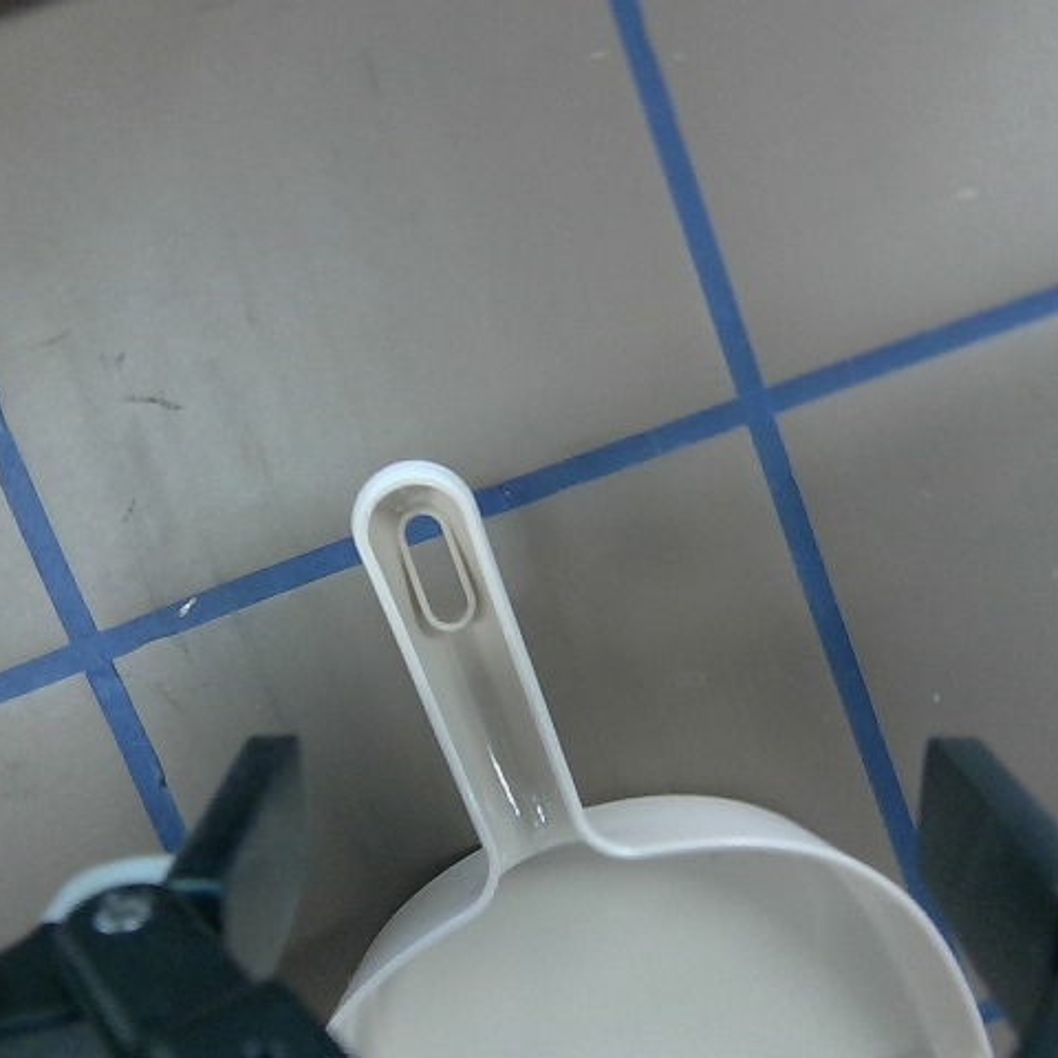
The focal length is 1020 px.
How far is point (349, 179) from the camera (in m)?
0.35
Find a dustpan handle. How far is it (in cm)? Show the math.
Pixel: (468, 660)
Edge pixels: (392, 465), (545, 848)
Size in pixels = sqrt((545 - 392)**2 + (848 - 465)**2) = 412 px
Physical size ~ 14.3 cm
Depth = focal length * physical size / size in pixels = 1020 * 14.3 / 412 = 35.4 cm
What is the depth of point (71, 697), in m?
0.34
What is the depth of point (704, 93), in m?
0.35
